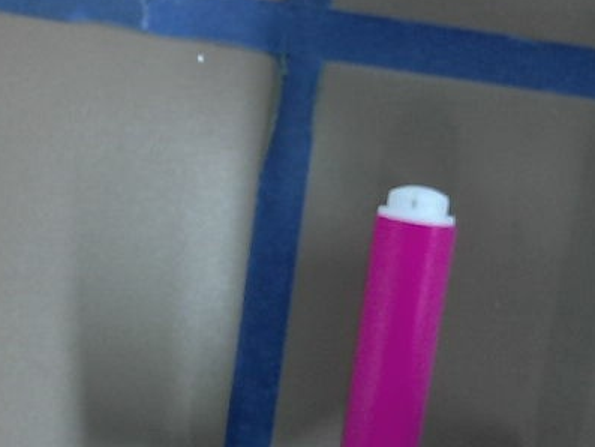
**Estimate depth: the pen at pixel (394, 392). Give it in centimeters.**
14.4cm

**i need the depth for the spot at pixel (24, 159)
Give it in centimeters.**
14.7cm

**Distance from the spot at pixel (546, 258) to the pen at pixel (394, 392), in centimeters?**
4.3cm

**How far is the spot at pixel (24, 159) located from the spot at pixel (445, 311), in centimeters?**
9.4cm

**For this image, determine the depth of the spot at pixel (471, 24). Give it in centimeters.**
14.3cm

**Report the depth value at the spot at pixel (445, 218). Give it in centimeters.**
14.4cm

**How far does the camera sit from the spot at pixel (546, 258), in centimeters?**
14.7cm

**Distance from the spot at pixel (287, 60) to the spot at pixel (445, 218), in centimeters?**
4.6cm

